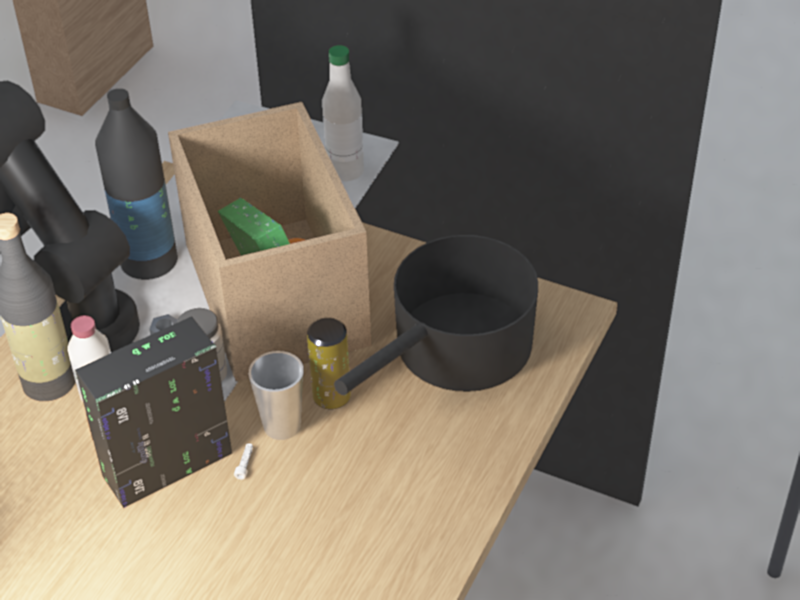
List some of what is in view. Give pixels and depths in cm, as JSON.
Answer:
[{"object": "pot", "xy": [459, 303], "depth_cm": 215.2}, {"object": "box", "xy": [156, 410], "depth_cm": 182.4}]

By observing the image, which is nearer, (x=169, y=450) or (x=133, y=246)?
(x=169, y=450)

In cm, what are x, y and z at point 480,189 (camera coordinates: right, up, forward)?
(14.2, 19.4, 258.2)

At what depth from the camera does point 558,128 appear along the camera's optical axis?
2412 millimetres

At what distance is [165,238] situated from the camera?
2.167m

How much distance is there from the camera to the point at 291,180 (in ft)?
7.291

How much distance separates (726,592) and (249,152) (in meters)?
1.329

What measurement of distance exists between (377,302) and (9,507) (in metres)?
0.601

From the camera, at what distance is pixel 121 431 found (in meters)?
1.810

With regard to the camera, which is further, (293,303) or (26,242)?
(26,242)

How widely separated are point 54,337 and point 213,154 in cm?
36.7

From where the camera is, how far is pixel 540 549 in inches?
114.14

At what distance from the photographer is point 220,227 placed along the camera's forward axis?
7.343 ft

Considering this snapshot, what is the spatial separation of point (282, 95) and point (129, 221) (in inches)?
24.24

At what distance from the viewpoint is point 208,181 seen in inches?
85.43

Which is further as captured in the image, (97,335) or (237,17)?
(237,17)

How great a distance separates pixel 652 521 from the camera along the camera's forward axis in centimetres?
294.3

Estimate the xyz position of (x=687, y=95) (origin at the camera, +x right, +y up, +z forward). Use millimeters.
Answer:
(441, 314, 2254)
